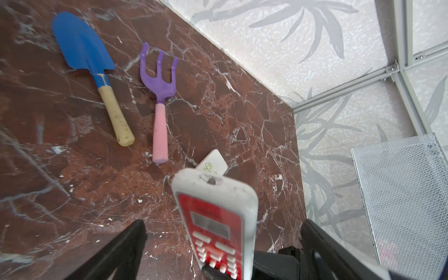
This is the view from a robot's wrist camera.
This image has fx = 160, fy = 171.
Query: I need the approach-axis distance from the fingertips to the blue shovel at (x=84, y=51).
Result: About 21.1 centimetres.
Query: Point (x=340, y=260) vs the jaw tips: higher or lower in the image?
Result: Lower.
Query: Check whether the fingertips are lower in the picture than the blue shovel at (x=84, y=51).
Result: Yes.
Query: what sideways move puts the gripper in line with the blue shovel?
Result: Left 20.8 centimetres.
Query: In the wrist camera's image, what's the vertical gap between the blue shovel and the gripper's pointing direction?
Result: Up 9.2 centimetres.
